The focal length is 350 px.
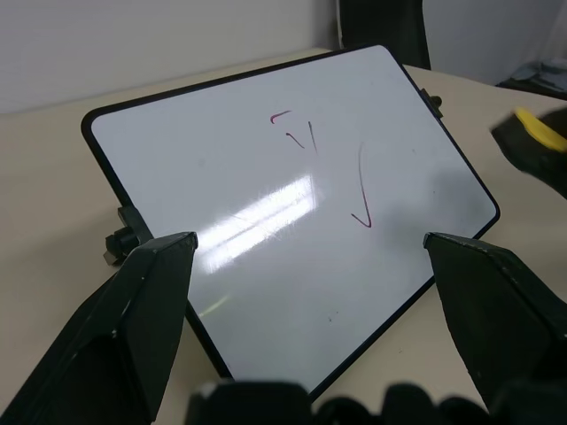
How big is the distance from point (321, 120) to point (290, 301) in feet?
0.44

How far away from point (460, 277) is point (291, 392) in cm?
5.7

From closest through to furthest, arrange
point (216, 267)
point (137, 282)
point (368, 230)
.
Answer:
point (137, 282)
point (216, 267)
point (368, 230)

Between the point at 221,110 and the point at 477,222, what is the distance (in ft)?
0.74

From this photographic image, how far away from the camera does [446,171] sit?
0.982ft

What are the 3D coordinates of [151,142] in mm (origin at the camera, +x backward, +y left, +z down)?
(-201, 76, -42)

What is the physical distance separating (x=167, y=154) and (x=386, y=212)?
6.08 inches

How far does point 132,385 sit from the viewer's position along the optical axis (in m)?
0.06

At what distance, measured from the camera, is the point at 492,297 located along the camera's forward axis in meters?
0.07

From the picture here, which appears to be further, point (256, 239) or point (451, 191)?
point (451, 191)

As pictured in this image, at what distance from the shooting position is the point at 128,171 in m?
0.19

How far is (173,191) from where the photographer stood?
0.20m

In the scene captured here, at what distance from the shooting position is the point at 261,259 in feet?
0.67

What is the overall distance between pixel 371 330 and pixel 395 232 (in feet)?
0.24

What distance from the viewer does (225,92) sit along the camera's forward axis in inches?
9.25

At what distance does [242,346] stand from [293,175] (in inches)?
4.36

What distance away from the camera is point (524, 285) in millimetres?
67

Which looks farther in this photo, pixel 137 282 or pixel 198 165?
pixel 198 165

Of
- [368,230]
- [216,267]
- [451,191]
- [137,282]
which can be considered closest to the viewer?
[137,282]

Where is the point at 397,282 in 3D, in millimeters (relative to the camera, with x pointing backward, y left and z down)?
(-235, -77, 46)

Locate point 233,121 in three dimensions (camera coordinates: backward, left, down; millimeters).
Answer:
(-228, 32, -61)

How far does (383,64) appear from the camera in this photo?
31.9cm

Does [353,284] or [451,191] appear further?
[451,191]
